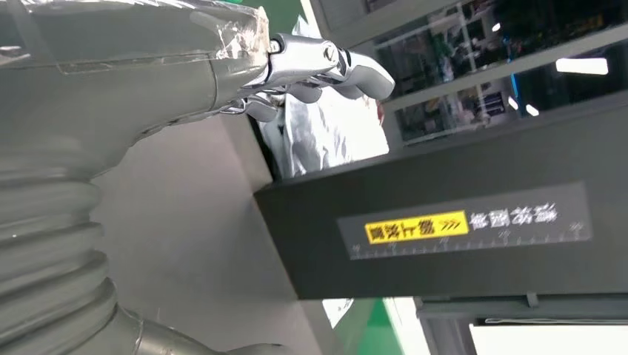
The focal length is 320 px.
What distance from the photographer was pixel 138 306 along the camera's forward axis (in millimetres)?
218
